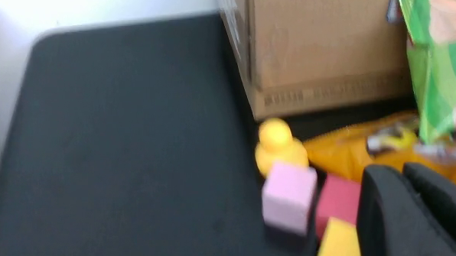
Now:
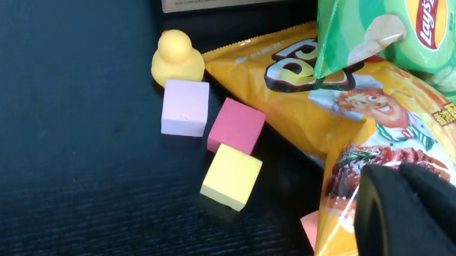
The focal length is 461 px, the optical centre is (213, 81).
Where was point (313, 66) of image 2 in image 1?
[416, 132]
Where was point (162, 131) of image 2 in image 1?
[265, 219]
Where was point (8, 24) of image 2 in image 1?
[118, 139]
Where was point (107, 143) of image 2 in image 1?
[212, 236]
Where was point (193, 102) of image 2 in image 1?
[295, 184]
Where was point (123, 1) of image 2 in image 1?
[216, 113]
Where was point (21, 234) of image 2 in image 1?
out of view
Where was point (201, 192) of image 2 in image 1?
out of view
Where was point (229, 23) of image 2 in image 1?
[319, 121]
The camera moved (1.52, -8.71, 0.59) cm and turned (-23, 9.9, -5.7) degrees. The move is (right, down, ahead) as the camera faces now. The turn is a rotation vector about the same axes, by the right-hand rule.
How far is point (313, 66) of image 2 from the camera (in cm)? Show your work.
In image 1: (416, 132)
Lens distortion: small
Corrected for the turn = (416, 132) rotated by (23, -9.9, 5.7) degrees = (334, -39)
Disparity in y = -39 - 66 = -105 px
Pixels from centre = -39 - 81 = -120 px
Depth = (focal length · move down - pixels from centre · move ahead) / disparity = (461 · (-8.71) - (-120) · 0.59) / (-105) = (-4015.31 - (-70.8)) / (-105) = -3944.51 / (-105) = 37.6 cm
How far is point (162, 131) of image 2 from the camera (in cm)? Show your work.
In image 1: (265, 219)
Lens distortion: small
Corrected for the turn = (265, 219) rotated by (23, -9.9, 5.7) degrees = (179, 30)
Disparity in y = 30 - 131 = -101 px
Pixels from centre = 30 - 81 = -51 px
Depth = (focal length · move down - pixels from centre · move ahead) / disparity = (461 · (-8.71) - (-51) · 0.59) / (-101) = (-4015.31 - (-30.09)) / (-101) = -3985.22 / (-101) = 39.5 cm
